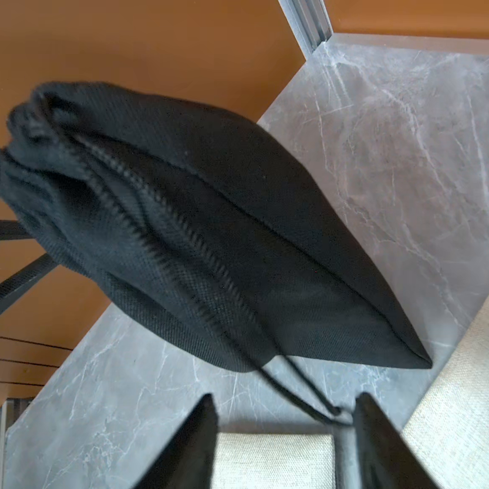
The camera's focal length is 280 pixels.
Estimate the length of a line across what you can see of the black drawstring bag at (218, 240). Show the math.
Actual size ≈ 20.3 cm
Opposite edges: (31, 97), (384, 366)
Apparent size = √((384 - 31)² + (366 - 97)²) = 444 px
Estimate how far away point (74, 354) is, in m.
0.39
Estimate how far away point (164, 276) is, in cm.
8.7
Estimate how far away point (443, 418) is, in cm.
16.9
